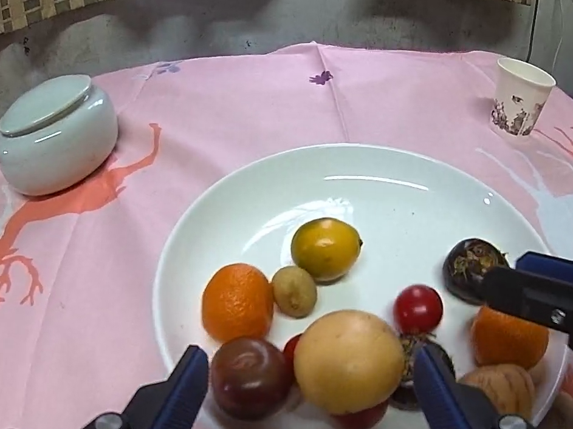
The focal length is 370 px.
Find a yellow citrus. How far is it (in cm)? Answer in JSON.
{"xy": [324, 249], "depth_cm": 21.5}
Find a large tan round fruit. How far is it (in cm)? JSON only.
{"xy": [349, 361], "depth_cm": 13.6}
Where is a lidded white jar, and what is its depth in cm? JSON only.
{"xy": [56, 142], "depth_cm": 26.7}
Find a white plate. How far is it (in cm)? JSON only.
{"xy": [370, 184], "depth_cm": 29.2}
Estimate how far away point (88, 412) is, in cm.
17.4
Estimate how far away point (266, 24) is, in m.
0.827
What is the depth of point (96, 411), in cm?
17.6
